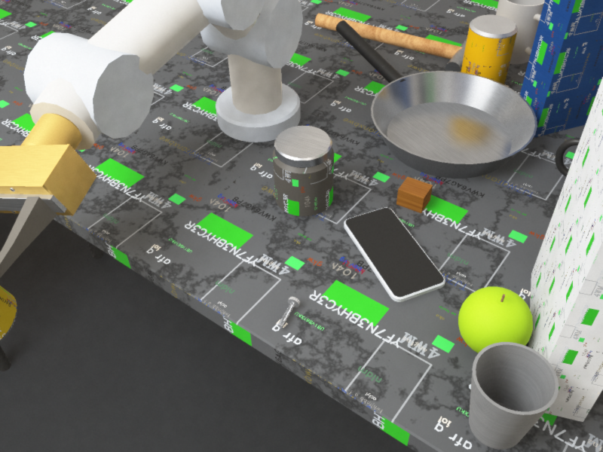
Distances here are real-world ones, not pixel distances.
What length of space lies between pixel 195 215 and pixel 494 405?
18.19 inches

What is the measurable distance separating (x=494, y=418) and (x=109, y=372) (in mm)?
1107

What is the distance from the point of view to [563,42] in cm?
83.6

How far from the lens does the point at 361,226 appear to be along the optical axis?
31.63 inches

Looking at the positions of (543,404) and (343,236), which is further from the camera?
(343,236)

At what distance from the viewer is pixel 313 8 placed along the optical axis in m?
1.272

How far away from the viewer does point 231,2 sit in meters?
0.730

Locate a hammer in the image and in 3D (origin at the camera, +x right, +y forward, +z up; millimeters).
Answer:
(401, 40), at (181, 1133, 338)

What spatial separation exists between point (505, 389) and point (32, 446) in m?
1.094

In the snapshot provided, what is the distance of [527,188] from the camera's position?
33.97 inches

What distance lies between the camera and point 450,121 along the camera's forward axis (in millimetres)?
973

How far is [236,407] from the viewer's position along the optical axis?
1.382 meters

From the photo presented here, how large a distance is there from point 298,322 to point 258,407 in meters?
0.742

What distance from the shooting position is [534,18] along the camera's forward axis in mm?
1042

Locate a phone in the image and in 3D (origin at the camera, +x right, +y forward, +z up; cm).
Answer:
(393, 255), at (11.4, 76.6, -3.6)

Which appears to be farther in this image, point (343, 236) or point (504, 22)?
point (504, 22)

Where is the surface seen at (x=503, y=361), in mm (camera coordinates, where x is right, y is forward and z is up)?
(191, 591, -128)

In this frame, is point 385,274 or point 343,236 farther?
point 343,236

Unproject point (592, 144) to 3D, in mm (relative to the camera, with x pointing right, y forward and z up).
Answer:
(258, 551, 72)
